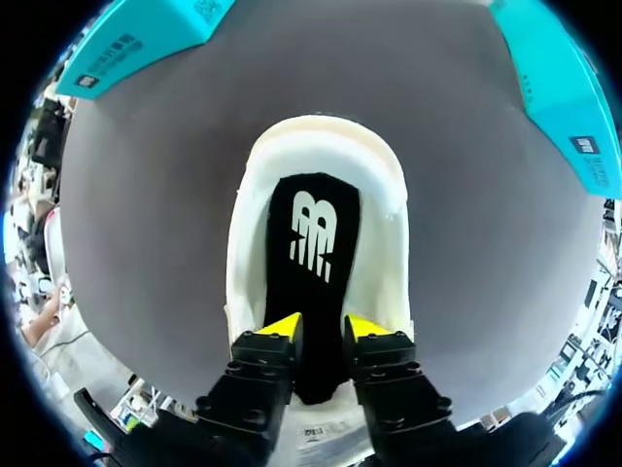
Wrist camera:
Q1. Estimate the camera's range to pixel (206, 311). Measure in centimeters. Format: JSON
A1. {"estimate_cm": 19.2}

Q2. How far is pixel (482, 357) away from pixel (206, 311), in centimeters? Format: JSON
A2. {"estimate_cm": 39.1}

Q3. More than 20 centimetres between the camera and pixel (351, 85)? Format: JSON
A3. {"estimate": false}

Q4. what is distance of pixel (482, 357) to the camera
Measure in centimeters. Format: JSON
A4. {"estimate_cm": 20.5}

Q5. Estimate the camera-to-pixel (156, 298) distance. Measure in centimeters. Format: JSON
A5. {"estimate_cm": 19.4}

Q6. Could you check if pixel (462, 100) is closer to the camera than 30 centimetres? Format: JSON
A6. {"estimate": true}

